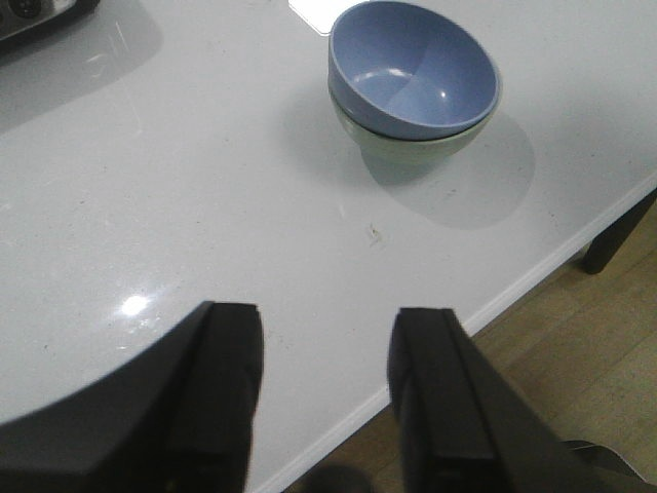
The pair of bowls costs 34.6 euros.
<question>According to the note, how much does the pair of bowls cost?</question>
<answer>34.6 euros</answer>
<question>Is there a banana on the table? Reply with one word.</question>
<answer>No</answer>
<question>From where this photo was taken, how far away is the blue bowl seen at <415, 67>?</question>
<answer>I'd say 44.3cm.</answer>
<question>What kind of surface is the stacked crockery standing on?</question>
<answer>It is standing on a smooth, shiny white tabletop.</answer>
<question>Which is closer to where the photo was taken from, the green bowl seen at <415, 150> or the spot at pixel <86, 444>?</question>
<answer>I'd say the spot at pixel <86, 444>.</answer>
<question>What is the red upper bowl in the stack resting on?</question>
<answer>The upper bowl is blue, not red, and it rests in a pale green bowl.</answer>
